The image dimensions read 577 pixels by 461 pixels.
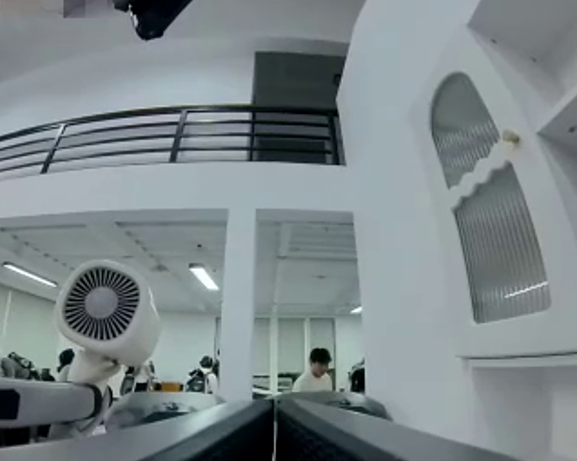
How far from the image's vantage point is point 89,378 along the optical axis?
0.507 ft

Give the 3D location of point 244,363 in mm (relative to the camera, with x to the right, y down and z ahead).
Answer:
(-297, 881, 1657)

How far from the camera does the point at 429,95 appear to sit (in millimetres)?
632

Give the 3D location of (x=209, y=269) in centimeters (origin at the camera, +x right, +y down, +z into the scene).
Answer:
(-105.6, 50.8, 353.0)

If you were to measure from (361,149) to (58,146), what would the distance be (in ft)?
10.632

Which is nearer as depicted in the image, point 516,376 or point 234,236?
point 516,376

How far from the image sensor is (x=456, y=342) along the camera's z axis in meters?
0.482

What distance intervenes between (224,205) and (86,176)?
140.4cm

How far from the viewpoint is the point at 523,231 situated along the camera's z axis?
14.04 inches

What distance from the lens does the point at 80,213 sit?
6.887 feet

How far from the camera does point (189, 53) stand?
131.22 inches

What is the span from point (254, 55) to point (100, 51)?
2.180m

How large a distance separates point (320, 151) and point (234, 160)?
2.716ft

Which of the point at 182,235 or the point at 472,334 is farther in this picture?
the point at 182,235

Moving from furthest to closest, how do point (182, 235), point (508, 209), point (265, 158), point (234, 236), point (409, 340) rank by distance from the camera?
point (182, 235) > point (265, 158) > point (234, 236) > point (409, 340) > point (508, 209)

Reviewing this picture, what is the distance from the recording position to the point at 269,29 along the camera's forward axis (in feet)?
10.657

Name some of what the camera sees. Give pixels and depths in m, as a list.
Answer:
- hair dryer (104, 309): 0.164 m

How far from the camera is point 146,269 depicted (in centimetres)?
388.5
